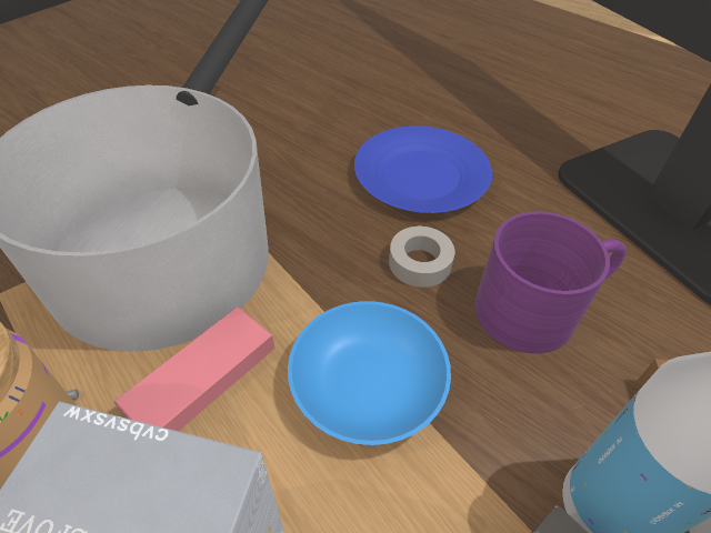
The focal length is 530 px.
the plate located at 422,169 depth: 57.0 centimetres
estimated 3D distance, the block located at 198,372 to the bowl located at 369,373: 12.6 centimetres
the bowl located at 369,373 z distance from camera: 40.4 centimetres
